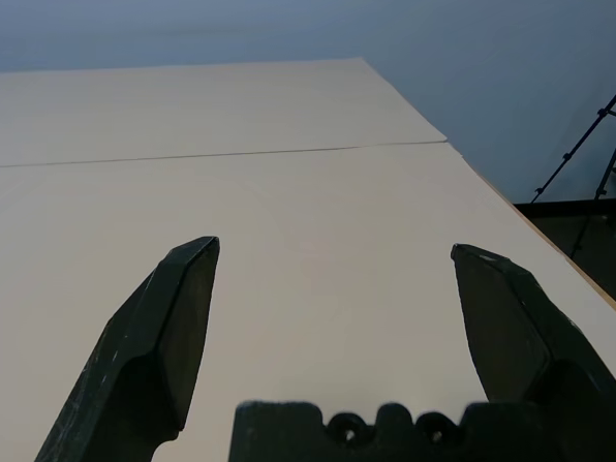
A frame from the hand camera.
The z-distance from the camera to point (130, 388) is 7.0 centimeters.
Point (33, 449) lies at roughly 19.1 centimeters from the camera.
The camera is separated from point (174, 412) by 8.3 centimeters.
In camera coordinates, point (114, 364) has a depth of 6.9 centimeters.
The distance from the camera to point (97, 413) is 6.1 centimeters.
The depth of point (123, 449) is 6.7 centimeters.
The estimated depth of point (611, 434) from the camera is 6.5 centimeters.
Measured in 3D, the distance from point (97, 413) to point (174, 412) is 2.5 centimeters.
